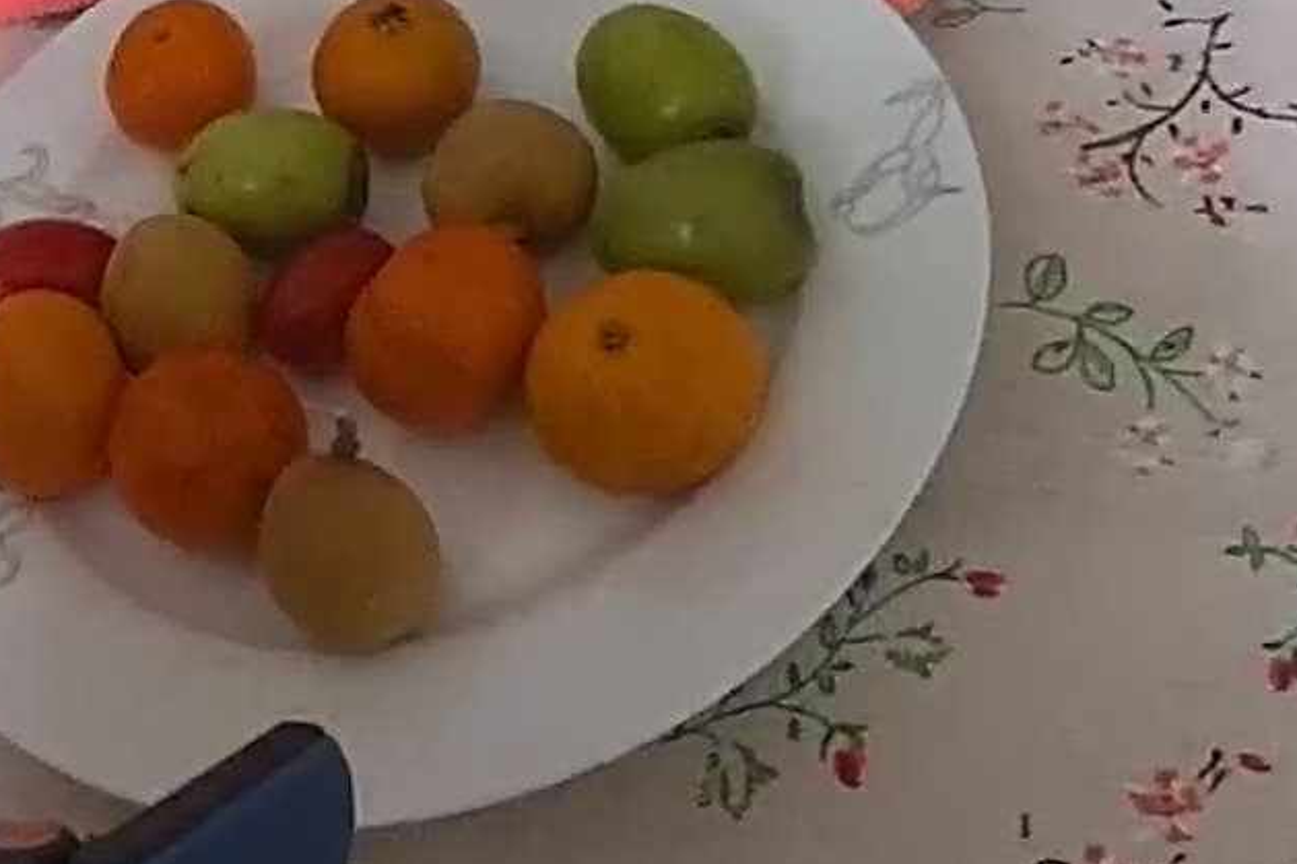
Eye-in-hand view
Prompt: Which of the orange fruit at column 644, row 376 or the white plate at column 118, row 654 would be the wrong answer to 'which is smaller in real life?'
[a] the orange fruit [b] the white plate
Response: b

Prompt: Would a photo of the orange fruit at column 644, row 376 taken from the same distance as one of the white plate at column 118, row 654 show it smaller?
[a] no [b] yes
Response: b

